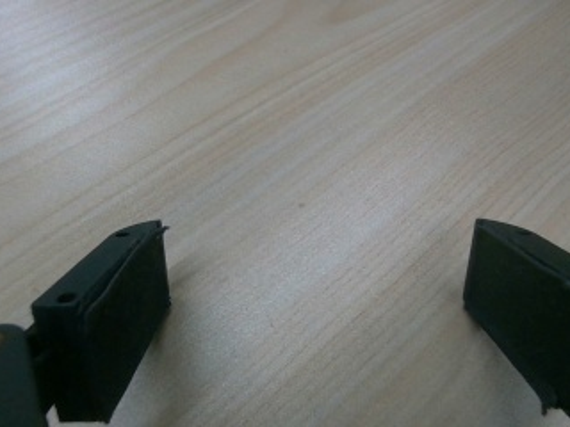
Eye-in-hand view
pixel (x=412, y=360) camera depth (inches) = 3.8
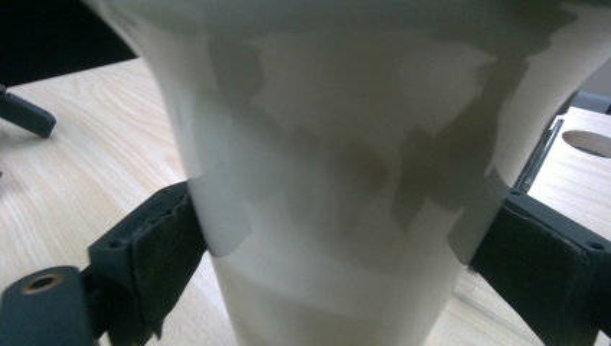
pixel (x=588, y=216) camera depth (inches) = 8.3
